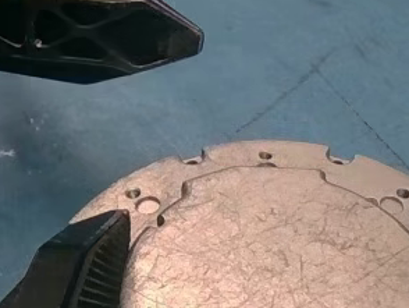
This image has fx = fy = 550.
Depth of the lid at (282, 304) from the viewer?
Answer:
8.8 centimetres.
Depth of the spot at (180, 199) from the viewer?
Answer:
10.8 centimetres.
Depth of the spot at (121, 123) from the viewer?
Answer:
18.1 centimetres.
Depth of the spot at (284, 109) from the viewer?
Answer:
18.7 centimetres.
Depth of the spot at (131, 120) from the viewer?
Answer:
18.3 centimetres.
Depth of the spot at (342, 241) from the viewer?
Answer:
9.7 centimetres.
